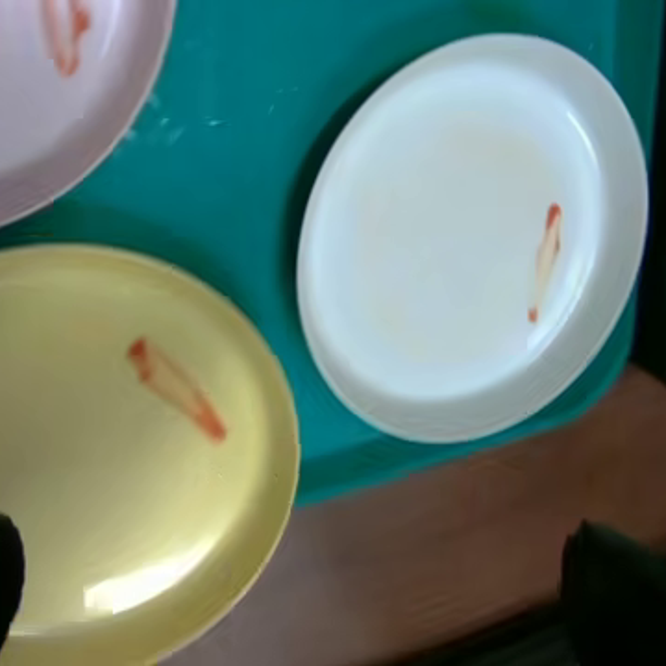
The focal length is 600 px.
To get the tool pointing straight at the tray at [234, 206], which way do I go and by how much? left 0.026 m, then up 0.007 m
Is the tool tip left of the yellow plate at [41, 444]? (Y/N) N
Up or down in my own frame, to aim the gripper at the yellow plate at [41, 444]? down
